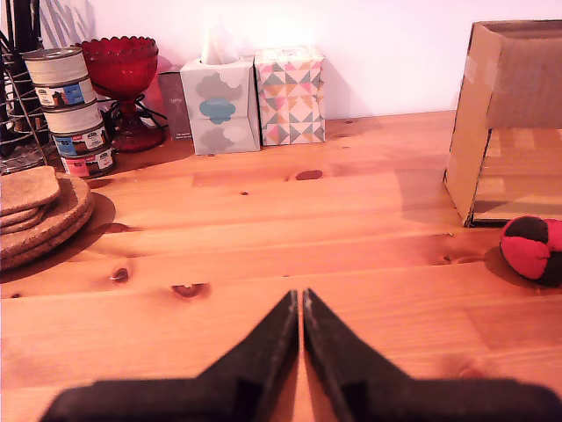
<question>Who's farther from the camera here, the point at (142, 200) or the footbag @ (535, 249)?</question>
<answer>point at (142, 200)</answer>
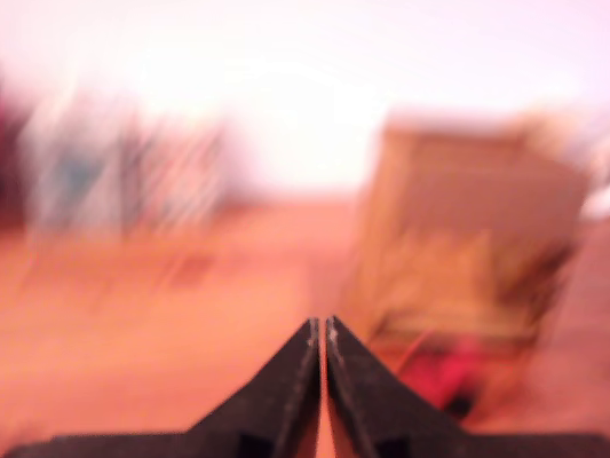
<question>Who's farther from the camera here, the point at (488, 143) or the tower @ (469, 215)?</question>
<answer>point at (488, 143)</answer>
